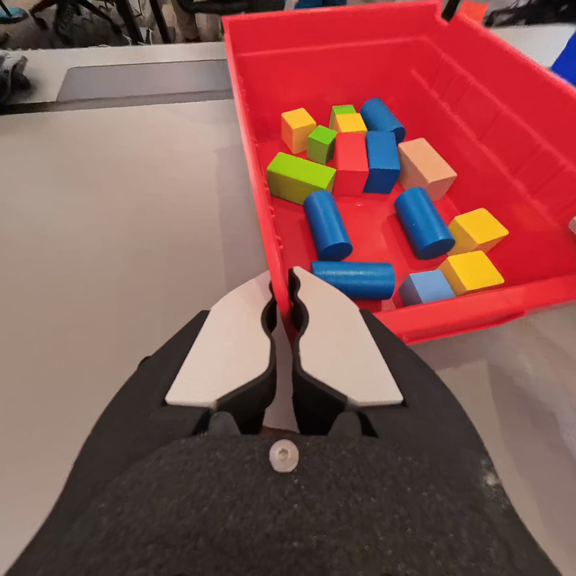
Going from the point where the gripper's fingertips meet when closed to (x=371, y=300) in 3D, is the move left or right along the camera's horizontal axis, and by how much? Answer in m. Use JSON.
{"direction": "right", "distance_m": 0.069}

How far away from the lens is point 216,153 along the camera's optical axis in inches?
11.34

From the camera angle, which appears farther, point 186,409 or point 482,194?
point 482,194

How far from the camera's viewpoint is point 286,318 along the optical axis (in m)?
0.113

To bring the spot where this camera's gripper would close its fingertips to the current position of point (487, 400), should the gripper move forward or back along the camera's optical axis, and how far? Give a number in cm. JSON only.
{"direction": "forward", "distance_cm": 3.2}

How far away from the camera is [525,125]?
0.185 metres

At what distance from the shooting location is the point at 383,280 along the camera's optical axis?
17.7cm

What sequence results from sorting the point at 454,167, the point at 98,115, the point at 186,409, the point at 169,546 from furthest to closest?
1. the point at 98,115
2. the point at 454,167
3. the point at 186,409
4. the point at 169,546

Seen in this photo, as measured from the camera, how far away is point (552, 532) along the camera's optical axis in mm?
143

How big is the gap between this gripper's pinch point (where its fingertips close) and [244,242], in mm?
102

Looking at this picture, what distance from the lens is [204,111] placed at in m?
0.324

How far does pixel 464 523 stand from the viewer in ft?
0.133

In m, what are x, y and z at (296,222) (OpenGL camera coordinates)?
(0.008, 0.065, -0.237)

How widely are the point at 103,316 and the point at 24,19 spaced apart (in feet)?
11.346

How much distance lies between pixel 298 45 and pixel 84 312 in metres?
0.312

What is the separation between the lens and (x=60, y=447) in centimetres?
15.6

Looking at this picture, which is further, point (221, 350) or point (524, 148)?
point (524, 148)

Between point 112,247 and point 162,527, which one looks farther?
point 112,247

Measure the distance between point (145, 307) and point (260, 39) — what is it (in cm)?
26.5

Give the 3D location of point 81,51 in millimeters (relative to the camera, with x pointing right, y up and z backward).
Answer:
(-332, 381, -389)

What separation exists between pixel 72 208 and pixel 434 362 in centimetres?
36.2

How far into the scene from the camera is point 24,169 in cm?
26.7

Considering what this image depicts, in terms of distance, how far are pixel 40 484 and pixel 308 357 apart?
0.198 m

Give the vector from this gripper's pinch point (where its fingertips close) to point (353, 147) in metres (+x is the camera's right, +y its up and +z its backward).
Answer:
(0.067, 0.130, -0.097)

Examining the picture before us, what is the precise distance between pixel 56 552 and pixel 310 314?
77mm

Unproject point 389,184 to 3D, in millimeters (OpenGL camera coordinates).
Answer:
(101, 103, -240)

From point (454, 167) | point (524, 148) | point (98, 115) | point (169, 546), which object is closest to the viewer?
point (169, 546)
